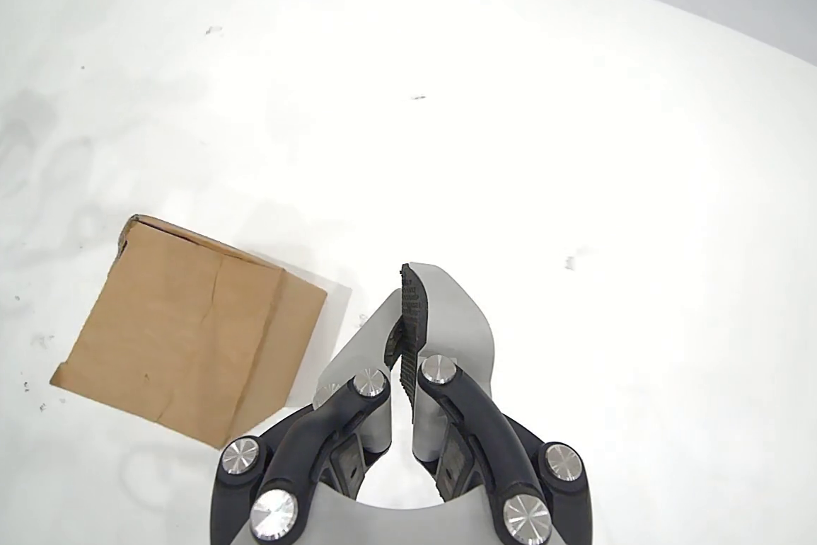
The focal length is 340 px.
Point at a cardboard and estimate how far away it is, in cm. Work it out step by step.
Location: (194, 339)
Endpoints: (156, 422), (224, 245)
Span in the image = sqrt((224 - 156)^2 + (422 - 245)^2) = 190 px
Real span: about 9.0 cm
Distance from the camera = focal length * real span / span in the image = 340 * 9.0 / 190 = 16.1 cm
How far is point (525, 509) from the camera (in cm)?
5.6
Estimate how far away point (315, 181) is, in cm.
23.6
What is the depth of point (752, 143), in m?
0.23
